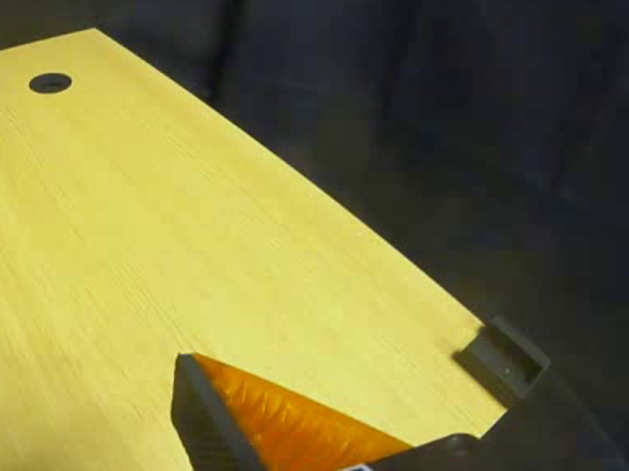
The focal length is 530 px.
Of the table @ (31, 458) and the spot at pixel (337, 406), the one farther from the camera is the spot at pixel (337, 406).
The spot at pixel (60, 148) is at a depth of 48.2 centimetres.
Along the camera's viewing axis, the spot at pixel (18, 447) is 27.0 centimetres out.
